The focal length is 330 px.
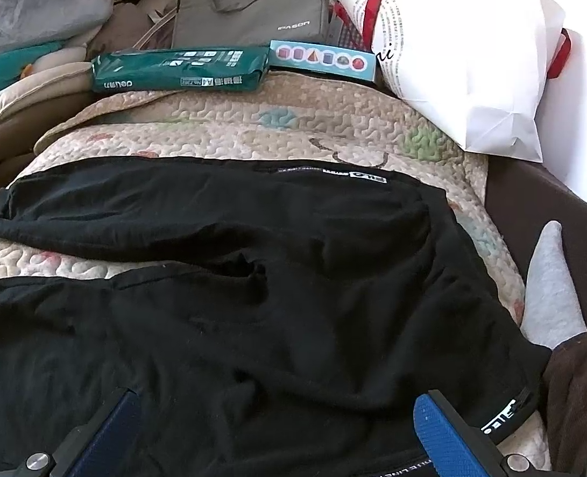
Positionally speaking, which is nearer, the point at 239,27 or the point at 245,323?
the point at 245,323

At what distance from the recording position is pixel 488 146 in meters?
0.428

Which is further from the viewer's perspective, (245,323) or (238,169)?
(238,169)

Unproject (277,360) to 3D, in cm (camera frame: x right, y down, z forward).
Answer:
(-1.0, 7.5, 19.3)

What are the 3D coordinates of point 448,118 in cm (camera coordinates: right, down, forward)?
(24.1, -19.6, 45.7)

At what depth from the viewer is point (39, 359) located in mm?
160

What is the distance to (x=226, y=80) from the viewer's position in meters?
0.497

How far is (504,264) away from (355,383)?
11.05 inches

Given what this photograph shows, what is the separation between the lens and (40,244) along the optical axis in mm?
235

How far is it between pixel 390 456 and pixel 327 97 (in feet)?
1.784

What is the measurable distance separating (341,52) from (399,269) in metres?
0.476

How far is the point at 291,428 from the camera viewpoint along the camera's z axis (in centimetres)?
16.2

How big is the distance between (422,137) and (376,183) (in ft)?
0.802

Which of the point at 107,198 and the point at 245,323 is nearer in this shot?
the point at 245,323

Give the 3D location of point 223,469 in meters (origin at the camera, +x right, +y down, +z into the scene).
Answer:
(-0.035, 0.115, 0.135)

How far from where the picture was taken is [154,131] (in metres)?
0.458

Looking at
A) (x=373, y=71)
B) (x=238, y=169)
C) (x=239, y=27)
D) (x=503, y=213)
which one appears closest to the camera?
(x=238, y=169)

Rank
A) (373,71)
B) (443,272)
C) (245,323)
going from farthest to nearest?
(373,71), (443,272), (245,323)

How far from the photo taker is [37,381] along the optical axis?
148mm

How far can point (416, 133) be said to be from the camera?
1.778 ft

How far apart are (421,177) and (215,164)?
284 mm

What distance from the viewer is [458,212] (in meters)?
0.397

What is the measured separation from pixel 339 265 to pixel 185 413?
15.8cm
